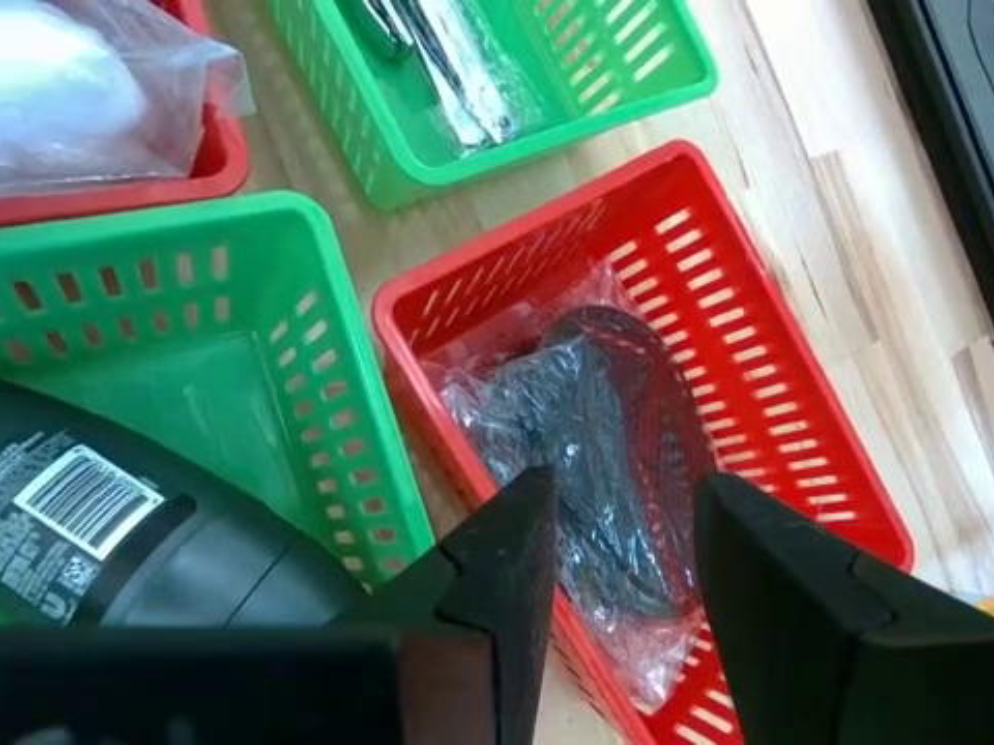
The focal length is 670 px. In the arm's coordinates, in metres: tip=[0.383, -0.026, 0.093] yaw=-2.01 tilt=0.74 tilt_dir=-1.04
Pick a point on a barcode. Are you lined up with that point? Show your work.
Barcode: pixel (67, 516)
Where the gripper would land if lowered straight down: (435, 511)
Gap right in the picture ≈ -0.085 m
Gap up in the picture ≈ -0.003 m
Picture right, in the arm's axes = (cos(yaw), sin(yaw)) = (cos(-2.01), sin(-2.01)) = (-0.425, -0.905)
Picture up, in the arm's axes = (-sin(yaw), cos(yaw)) = (0.905, -0.425)
Move = gap right × picture right + gap up × picture up = -0.085 × (-0.425, -0.905) + (-0.003) × (0.905, -0.425) = (0.033, 0.078) m
New position = tip + move = (0.383, -0.026) + (0.033, 0.078) = (0.416, 0.052) m
Length of the move = √(0.033² + 0.078²) = 0.085 m
Lined up (within 0.02 m)? 0.085 ≥ 0.02, so no
